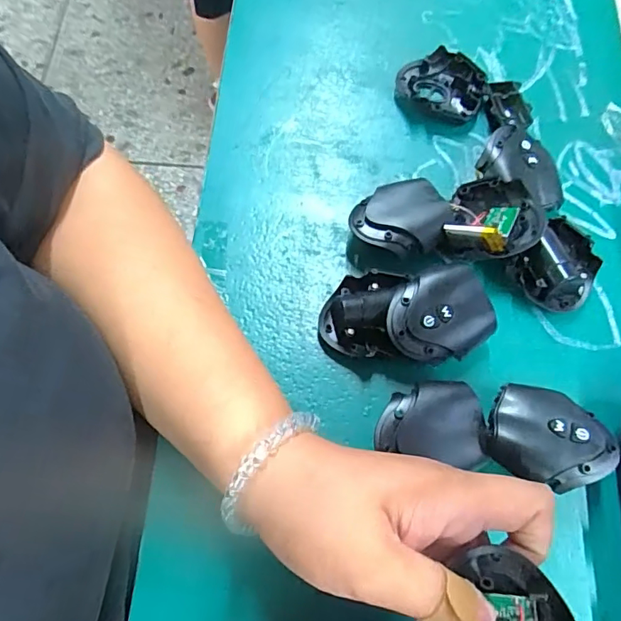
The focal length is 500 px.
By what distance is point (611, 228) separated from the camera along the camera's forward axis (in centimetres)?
33.2

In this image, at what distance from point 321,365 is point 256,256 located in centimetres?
8.3

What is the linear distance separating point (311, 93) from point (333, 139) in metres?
0.04

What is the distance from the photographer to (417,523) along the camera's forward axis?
0.18 metres

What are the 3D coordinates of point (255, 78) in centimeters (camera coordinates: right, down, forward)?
(-4.1, -17.1, 38.5)

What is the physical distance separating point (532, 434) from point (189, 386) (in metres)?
0.17

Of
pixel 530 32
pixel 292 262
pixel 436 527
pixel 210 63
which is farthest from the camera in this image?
pixel 210 63

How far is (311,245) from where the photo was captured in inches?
12.78

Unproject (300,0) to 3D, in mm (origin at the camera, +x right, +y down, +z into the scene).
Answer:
(-8, -248, 423)

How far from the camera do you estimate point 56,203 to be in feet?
0.82

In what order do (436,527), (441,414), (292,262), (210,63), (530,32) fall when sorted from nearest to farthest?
1. (436,527)
2. (441,414)
3. (292,262)
4. (530,32)
5. (210,63)

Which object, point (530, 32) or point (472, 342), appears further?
point (530, 32)

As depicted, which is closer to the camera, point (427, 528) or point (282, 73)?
point (427, 528)

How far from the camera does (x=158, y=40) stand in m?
1.45

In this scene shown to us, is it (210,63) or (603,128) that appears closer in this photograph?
(603,128)

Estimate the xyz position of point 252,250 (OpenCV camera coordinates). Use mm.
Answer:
(-37, -37, 324)

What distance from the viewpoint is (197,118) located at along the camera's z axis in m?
1.32

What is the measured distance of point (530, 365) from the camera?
0.972 ft

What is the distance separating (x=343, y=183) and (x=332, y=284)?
2.98 inches

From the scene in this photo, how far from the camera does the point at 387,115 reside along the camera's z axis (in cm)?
37.0

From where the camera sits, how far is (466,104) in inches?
14.34

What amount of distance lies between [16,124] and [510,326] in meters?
0.28

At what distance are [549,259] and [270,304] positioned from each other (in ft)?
0.54
